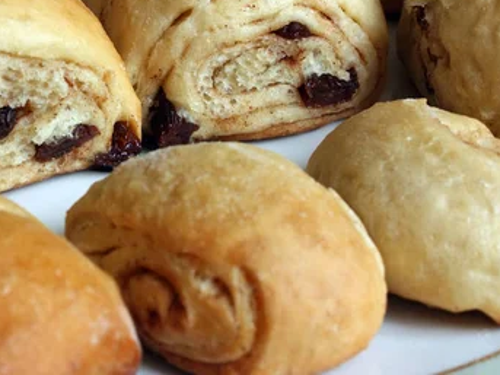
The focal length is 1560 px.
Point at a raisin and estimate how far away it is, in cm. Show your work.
Pixel: (66, 143)
Edges: (35, 158), (96, 129)
Size in pixels = sqrt((96 - 35)^2 + (158 - 129)^2) = 68 px
Physical size ≈ 1.4 cm
Distance = focal length * physical size / size in pixels = 1560 * 1.4 / 68 = 32.1 cm
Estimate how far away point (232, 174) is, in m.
0.278
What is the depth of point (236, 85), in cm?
34.4
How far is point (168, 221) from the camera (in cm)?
27.0
